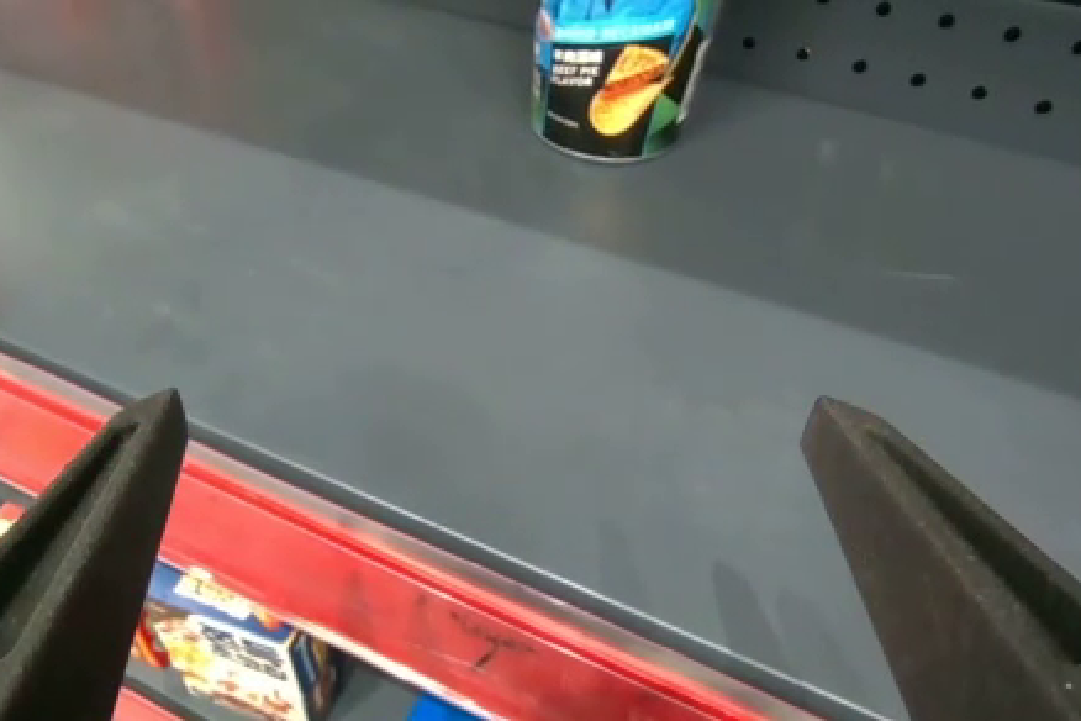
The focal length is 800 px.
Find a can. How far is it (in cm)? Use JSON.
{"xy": [620, 48], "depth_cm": 32.4}
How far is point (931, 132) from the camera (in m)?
0.39
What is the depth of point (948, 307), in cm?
30.9
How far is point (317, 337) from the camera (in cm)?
29.8
